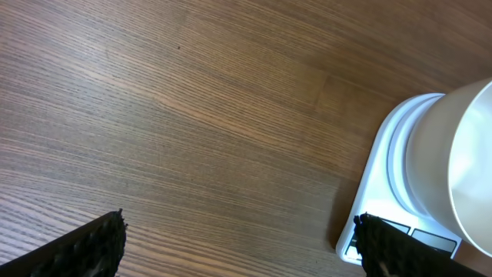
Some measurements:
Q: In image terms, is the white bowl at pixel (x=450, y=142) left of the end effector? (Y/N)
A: N.
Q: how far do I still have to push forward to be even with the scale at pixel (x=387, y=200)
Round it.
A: About 0.15 m.
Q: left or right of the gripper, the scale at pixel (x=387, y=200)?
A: Right.
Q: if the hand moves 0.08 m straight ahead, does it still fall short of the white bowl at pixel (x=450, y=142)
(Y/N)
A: Y.
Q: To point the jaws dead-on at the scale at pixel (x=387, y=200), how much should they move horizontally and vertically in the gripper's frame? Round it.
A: 0.16 m right, then 0.11 m down.
